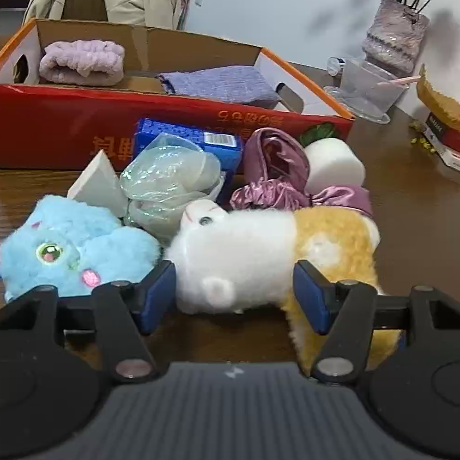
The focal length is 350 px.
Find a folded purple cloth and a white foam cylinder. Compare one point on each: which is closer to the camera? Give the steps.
Folded purple cloth: pixel (224, 85), depth ≈ 41.7 cm
White foam cylinder: pixel (335, 164), depth ≈ 28.1 cm
Depths: 28.1 < 41.7
Closer to the camera: white foam cylinder
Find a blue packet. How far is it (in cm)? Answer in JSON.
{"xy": [191, 143], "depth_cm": 21.9}
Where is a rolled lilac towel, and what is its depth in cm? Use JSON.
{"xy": [83, 62], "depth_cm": 34.7}
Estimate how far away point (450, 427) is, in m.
0.037
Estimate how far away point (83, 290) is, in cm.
13.8
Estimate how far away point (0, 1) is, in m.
3.167
